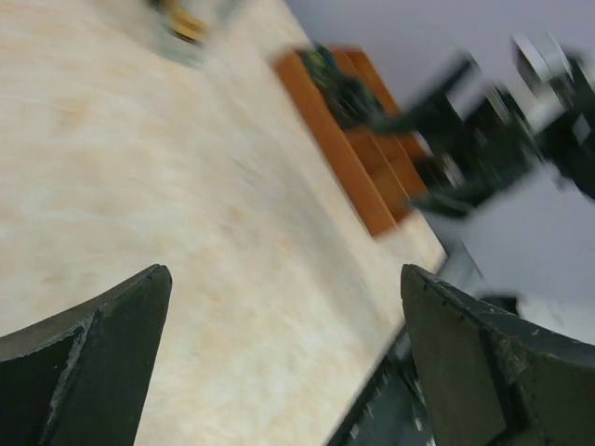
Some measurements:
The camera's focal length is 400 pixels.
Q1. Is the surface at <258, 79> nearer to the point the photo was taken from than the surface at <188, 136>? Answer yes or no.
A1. No

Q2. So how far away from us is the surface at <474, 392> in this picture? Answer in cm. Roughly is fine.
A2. 9 centimetres

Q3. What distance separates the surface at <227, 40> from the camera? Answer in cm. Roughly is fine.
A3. 63 centimetres

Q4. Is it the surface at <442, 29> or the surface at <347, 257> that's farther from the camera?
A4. The surface at <442, 29>

